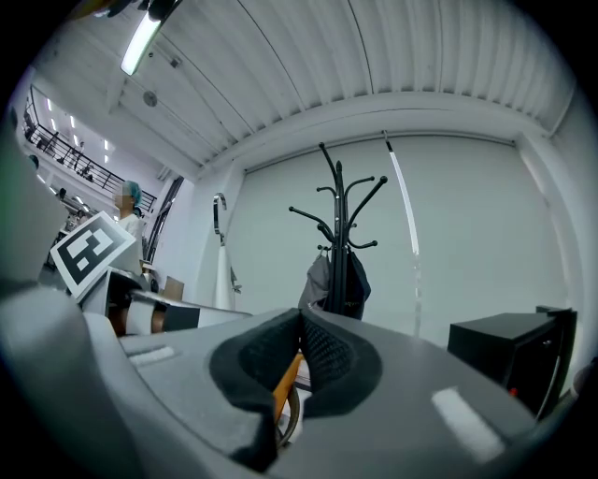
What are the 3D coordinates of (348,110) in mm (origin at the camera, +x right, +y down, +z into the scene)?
(467, -1208, 1031)

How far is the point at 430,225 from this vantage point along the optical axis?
71.4 cm

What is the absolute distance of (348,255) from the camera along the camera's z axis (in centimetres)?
45.8

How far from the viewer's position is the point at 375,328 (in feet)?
0.23

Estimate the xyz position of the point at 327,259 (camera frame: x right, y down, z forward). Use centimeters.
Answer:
(10.3, 8.0, 51.6)

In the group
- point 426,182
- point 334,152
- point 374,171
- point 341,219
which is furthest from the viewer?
point 334,152

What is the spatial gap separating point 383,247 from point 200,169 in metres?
2.96

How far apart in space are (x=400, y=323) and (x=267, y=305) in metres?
0.90

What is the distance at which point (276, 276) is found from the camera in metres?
1.06

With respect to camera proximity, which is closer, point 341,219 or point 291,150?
point 341,219

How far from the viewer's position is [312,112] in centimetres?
118.9

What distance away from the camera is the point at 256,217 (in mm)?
1402

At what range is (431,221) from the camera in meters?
0.72

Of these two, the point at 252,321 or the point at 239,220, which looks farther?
the point at 239,220

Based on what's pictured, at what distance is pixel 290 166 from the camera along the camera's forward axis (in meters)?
1.48

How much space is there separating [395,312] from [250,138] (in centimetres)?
223.7

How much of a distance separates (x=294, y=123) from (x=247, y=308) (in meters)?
1.84

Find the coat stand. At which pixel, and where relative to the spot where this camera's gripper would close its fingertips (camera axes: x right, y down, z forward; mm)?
[339, 215], offset (150, -133, 384)
